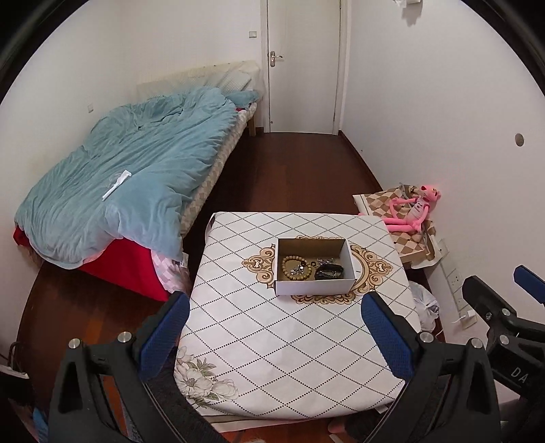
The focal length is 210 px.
**Estimate the camera's range to the pink plush toy. (Use not visible if it's out of view.)**
~87.9 cm

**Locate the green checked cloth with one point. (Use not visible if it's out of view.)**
not visible

**Depth estimate for the spot at pixel (252,313), please.**
~44.4 cm

**Give a pixel on the table, and its distance along the optical axis in cm. (Use not visible if it's out of view.)**
(273,341), 39.8 cm

